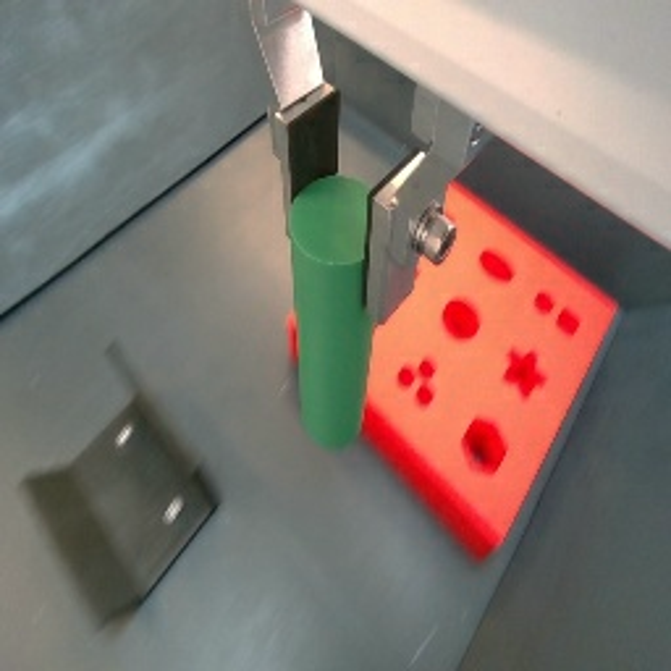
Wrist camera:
> Give me the range from the camera to pixel (166, 452).
[A] 19.2 cm [B] 9.8 cm [C] 37.4 cm
C
> between pixel (543, 145) and pixel (528, 284) which is further from camera
[A] pixel (528, 284) [B] pixel (543, 145)
A
> What's the 3D distance pixel (543, 145) to pixel (528, 284)?
[A] 38.5 cm [B] 23.8 cm [C] 14.8 cm [D] 9.2 cm
A
> Q: distance between pixel (425, 436) and pixel (166, 452)?
[A] 16.4 cm [B] 47.0 cm [C] 33.1 cm [D] 23.3 cm
D
> Depth estimate for pixel (410, 412), please.
[A] 55.6 cm [B] 34.9 cm
B
> how much further is pixel (606, 289) than pixel (509, 98) from the cam
[A] 39.4 cm [B] 8.7 cm [C] 23.9 cm [D] 14.5 cm
A
